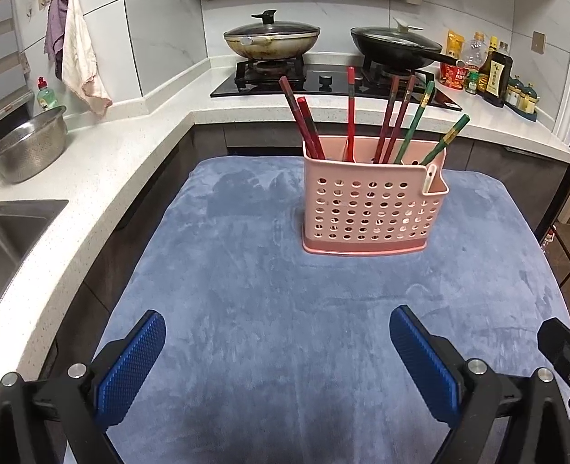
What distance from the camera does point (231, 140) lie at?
0.728m

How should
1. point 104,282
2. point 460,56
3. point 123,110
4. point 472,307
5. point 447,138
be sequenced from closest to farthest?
point 447,138, point 472,307, point 104,282, point 123,110, point 460,56

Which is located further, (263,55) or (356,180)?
(263,55)

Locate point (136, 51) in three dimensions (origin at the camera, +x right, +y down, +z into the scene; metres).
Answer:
(-0.390, -0.480, 0.558)

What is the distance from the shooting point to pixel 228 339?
0.300 metres

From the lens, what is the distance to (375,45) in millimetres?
703

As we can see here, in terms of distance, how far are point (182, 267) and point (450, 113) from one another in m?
0.779

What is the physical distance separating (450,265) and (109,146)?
72.1 centimetres

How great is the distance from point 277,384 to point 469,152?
790mm

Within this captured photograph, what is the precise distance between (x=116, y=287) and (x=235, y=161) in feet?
1.113

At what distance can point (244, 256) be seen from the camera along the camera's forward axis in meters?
0.386

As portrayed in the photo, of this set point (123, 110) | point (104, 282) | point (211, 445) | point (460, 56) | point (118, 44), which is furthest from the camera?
point (460, 56)

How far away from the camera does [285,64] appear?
2.746 feet

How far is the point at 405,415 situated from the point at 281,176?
1.413 feet

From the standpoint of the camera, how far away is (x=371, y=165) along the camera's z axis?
0.277 m

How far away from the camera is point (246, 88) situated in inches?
29.13

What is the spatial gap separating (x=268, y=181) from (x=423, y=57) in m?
0.620

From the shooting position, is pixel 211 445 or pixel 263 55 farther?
pixel 263 55

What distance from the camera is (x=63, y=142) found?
55.5cm

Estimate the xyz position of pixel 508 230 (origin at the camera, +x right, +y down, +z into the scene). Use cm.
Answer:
(41.4, 0.0, 39.9)

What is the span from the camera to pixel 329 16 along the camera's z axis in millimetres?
896

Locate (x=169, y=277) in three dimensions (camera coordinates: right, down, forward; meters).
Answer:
(-0.159, 0.064, 0.361)

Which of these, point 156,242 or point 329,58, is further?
point 329,58
